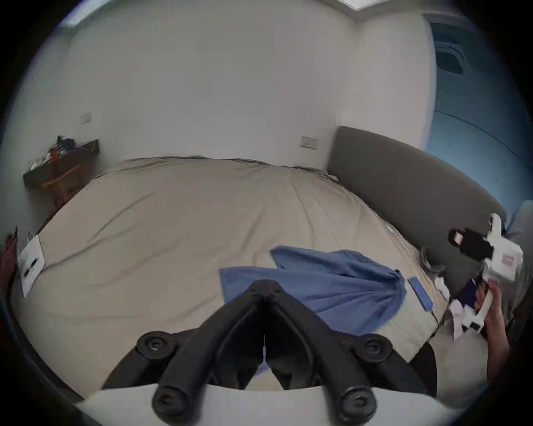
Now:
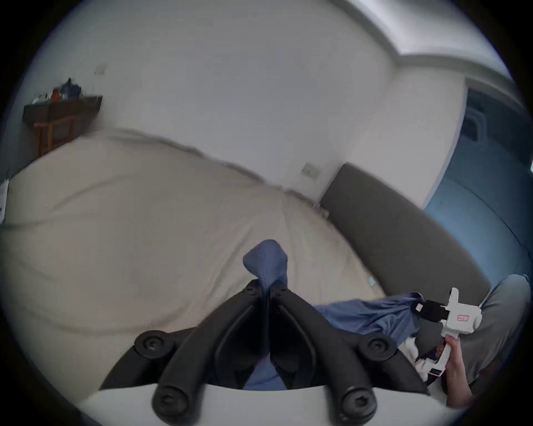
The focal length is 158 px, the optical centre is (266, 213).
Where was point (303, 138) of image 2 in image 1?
[292, 115]
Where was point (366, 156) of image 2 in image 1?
[356, 115]
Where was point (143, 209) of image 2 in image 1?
[172, 214]
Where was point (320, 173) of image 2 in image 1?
[318, 142]
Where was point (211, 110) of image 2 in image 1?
[201, 116]
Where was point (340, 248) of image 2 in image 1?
[354, 206]
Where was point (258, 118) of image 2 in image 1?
[245, 109]
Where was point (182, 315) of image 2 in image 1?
[225, 281]
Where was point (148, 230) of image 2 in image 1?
[182, 228]
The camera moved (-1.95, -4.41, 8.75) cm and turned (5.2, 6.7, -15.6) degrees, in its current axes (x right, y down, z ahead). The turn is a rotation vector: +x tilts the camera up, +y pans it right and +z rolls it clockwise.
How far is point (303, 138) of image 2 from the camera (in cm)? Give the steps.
In image 1: (292, 115)
Lens distortion: too large to triangulate
Depth by eye ≈ 117.5 cm
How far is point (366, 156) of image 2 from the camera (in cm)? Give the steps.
In image 1: (356, 115)
Lens distortion: too large to triangulate
Depth by eye ≈ 110.2 cm
